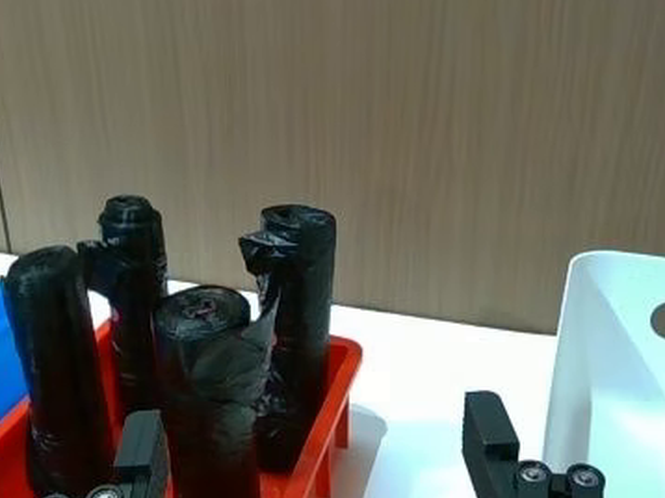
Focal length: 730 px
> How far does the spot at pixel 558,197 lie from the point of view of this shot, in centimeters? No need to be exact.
Close to 58 centimeters.
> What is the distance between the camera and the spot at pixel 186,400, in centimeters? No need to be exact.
Approximately 33 centimeters.
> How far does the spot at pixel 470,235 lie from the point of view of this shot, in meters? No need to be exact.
The camera is 0.61 meters from the spot at pixel 470,235.
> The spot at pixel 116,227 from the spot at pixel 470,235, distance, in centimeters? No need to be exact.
That's roughly 30 centimeters.
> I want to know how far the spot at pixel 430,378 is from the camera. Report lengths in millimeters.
It's roughly 574 millimeters from the lens.
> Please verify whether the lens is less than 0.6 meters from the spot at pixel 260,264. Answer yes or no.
Yes.
